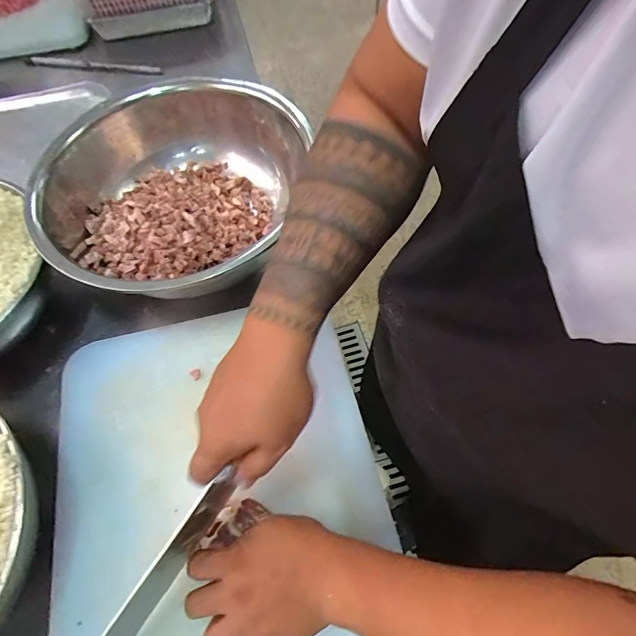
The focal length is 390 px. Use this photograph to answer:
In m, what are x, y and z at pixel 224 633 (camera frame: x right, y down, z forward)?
(-0.078, 0.265, 0.331)

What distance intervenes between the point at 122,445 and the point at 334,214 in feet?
1.170

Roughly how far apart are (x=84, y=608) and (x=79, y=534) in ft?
0.218

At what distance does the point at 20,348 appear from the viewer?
0.516 m

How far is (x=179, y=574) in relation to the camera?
1.255 ft

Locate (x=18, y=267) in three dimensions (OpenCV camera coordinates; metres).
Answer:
(-0.357, -0.061, 0.470)

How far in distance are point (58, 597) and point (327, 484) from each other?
28.6 centimetres

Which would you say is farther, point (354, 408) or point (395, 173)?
point (354, 408)

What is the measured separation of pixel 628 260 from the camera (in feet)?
0.521

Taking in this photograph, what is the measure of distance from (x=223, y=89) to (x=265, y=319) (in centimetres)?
47.3

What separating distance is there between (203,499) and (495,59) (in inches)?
13.44

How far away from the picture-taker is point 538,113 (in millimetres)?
167

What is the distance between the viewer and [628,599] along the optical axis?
0.225 metres

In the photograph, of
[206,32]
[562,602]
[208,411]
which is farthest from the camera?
[206,32]

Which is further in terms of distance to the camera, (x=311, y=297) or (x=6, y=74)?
(x=6, y=74)

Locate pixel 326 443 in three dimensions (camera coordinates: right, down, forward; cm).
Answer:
(1.0, 14.4, 45.3)

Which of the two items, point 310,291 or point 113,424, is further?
point 113,424

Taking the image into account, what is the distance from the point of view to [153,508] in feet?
1.386

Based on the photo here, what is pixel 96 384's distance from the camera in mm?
474

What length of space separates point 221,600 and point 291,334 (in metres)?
0.242

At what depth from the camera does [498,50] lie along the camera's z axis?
0.179 metres

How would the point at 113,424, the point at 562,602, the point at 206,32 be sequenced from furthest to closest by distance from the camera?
the point at 206,32 → the point at 113,424 → the point at 562,602

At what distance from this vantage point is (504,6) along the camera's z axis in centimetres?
17.2
